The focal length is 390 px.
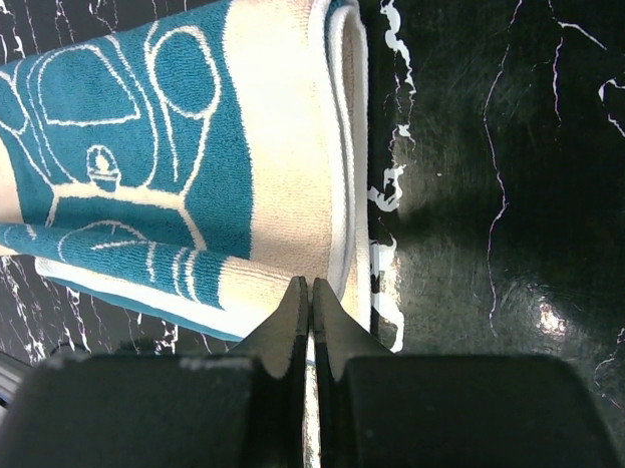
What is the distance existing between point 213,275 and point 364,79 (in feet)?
0.349

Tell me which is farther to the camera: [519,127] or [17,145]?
[17,145]

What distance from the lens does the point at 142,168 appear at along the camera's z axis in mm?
242

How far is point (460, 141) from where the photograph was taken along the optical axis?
0.158 metres

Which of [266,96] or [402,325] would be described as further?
[402,325]

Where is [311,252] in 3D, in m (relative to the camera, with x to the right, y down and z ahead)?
(0.000, 0.008, 0.181)

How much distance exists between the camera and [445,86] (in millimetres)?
155

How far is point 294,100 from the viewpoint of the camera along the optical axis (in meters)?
0.168

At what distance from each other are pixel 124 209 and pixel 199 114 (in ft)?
0.335

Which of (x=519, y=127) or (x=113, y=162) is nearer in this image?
(x=519, y=127)

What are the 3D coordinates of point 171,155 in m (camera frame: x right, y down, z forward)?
(-0.081, -0.045, 0.224)

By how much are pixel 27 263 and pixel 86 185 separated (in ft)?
0.696

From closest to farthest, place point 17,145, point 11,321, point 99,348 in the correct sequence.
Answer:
point 17,145, point 99,348, point 11,321

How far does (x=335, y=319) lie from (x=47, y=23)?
319 millimetres

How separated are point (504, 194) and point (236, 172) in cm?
12.5

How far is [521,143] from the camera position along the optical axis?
0.147 m

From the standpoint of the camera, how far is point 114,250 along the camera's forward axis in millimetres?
213

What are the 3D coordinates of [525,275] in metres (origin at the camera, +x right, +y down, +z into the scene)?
(0.087, 0.017, 0.159)

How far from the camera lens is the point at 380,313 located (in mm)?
201

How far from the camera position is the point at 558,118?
0.138 meters

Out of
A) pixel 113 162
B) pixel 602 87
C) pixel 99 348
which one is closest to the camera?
pixel 602 87

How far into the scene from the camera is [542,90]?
13.9cm

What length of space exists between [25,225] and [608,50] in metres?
0.341
